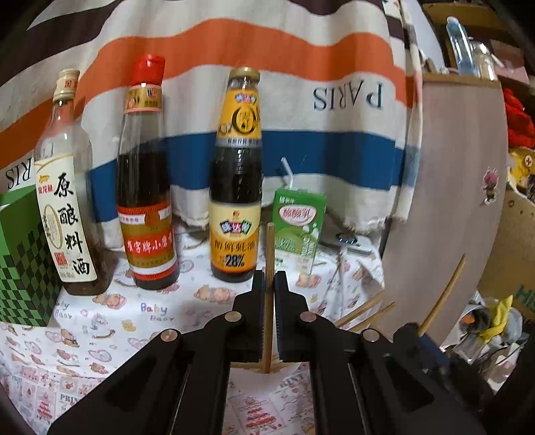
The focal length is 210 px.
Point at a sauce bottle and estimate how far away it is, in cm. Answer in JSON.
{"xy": [236, 177], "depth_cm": 19.8}
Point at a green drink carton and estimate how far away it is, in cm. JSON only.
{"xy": [298, 210], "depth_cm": 24.9}
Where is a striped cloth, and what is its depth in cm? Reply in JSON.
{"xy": [340, 88], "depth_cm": 21.4}
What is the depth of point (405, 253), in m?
0.30
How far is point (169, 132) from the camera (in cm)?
20.8
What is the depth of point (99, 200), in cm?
17.1
